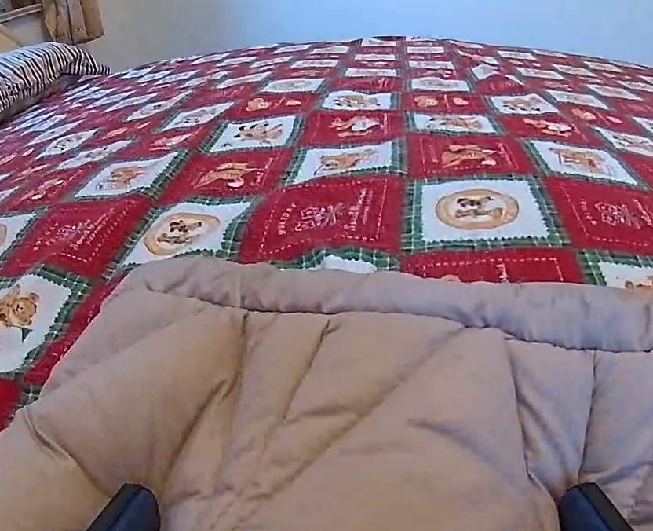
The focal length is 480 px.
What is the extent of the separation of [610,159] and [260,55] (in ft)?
2.78

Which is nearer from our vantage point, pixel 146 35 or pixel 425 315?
pixel 425 315

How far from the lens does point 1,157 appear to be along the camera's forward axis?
1.983 feet

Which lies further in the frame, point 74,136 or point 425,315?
point 74,136

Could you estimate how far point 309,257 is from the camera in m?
0.27

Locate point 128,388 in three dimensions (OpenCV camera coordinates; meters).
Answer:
(-0.048, 0.028, 0.108)

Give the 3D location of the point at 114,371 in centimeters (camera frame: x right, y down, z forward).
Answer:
(-5.4, 2.5, 11.2)

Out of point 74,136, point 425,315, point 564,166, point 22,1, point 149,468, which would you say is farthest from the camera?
point 22,1

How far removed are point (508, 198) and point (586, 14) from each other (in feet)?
6.28

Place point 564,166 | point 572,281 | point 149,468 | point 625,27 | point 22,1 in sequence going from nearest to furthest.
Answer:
point 149,468 → point 572,281 → point 564,166 → point 22,1 → point 625,27

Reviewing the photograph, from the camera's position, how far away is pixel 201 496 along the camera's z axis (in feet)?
0.31

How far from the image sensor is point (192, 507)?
93 mm

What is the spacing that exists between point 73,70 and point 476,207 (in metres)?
1.27

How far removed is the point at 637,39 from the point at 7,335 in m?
2.28

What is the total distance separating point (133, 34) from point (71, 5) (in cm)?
37.3

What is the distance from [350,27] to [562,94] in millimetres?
1420

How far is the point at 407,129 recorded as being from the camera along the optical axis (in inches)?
17.09

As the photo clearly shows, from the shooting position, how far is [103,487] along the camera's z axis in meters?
0.10

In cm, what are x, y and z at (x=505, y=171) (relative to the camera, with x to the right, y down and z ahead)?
(12.7, -7.1, 33.3)

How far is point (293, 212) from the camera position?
31.3 cm

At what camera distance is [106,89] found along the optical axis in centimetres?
95.8

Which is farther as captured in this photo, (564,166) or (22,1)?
(22,1)

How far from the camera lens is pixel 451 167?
346mm
